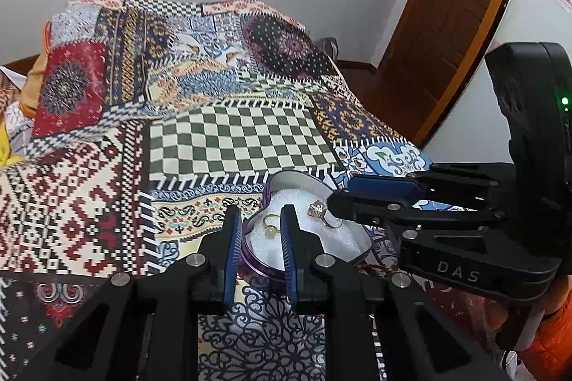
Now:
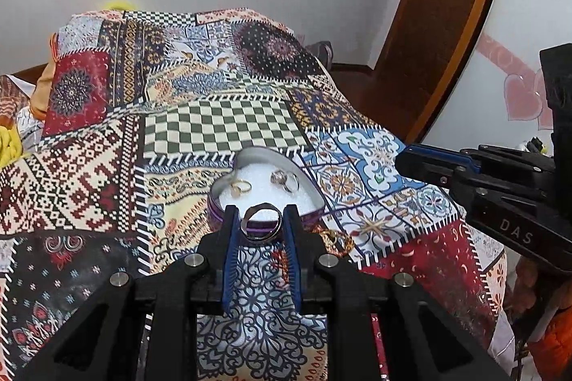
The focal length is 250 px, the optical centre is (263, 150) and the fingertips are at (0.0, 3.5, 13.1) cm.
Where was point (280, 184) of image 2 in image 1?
[319, 218]
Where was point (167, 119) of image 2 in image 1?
[177, 130]
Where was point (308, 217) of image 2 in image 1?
[355, 260]
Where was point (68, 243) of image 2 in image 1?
[65, 294]
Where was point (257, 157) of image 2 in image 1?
[291, 183]
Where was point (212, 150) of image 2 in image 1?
[232, 170]
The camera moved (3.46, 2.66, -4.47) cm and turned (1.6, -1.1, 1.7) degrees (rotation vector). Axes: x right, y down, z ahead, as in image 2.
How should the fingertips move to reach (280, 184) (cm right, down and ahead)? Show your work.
Match in image 1: (319, 218)
Lens distortion: small
With the camera's turn undone = (319, 218) rotated by (-1.6, 1.1, -1.7) degrees = (327, 224)
Parallax in x = 327 - 280 = 47 px
Pixels from centre = 327 - 263 = 64 px
Depth = (focal length * move right - pixels from centre * move ahead) / parallax = (250 * 3.46 - 64 * (-4.47)) / 47 = (865 - (-286.08)) / 47 = 1151.08 / 47 = 24.5 cm
Right of the camera = (x - centre x) * depth / focal length = (280 - 263) * 24.5 / 250 = 1.7 cm
Down from the camera = (y - centre y) * depth / focal length = (184 - 150) * 24.5 / 250 = 3.3 cm
From the fingertips = (right, down, depth) - fingertips = (1.7, 3.3, 24.5) - (0.0, 3.5, 13.1) = (1.7, -0.2, 11.4) cm
Would closing now pinch that exact spot? no
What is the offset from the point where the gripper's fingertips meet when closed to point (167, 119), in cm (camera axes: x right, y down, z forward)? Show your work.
Match in image 1: (177, 130)
Lens distortion: small
With the camera's turn undone = (177, 130) rotated by (-1.6, 1.1, -1.7) degrees = (182, 140)
Parallax in y = 140 - 119 = 21 px
Pixels from centre = 140 - 150 = -10 px
Depth = (focal length * move down - pixels from centre * move ahead) / parallax = (250 * 2.66 - (-10) * (-4.47)) / 21 = (665 - 44.7) / 21 = 620.3 / 21 = 29.5 cm
Right of the camera ~ -12.0 cm
Down from the camera ~ -3.9 cm
From the fingertips = (right, down, depth) - fingertips = (-12.0, -3.9, 29.5) - (0.0, 3.5, 13.1) = (-12.0, -7.4, 16.4) cm
Would closing now pinch that exact spot? no
